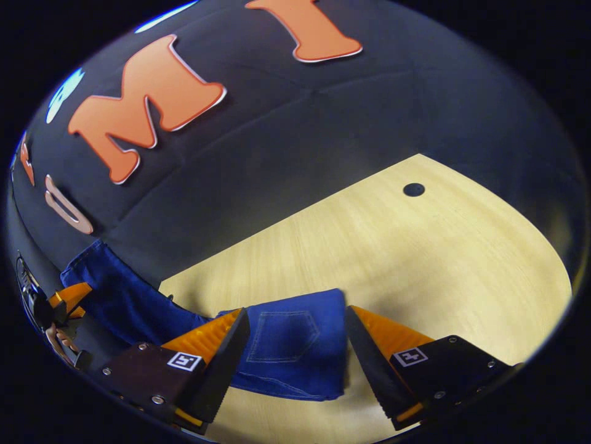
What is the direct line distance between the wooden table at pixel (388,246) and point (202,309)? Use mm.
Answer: 491
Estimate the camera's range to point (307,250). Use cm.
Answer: 42.5
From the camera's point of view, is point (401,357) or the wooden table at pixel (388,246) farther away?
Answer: wooden table at pixel (388,246)
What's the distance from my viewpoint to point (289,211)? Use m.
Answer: 0.529
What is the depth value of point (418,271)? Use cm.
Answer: 25.9
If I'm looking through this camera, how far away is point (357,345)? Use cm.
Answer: 10.4
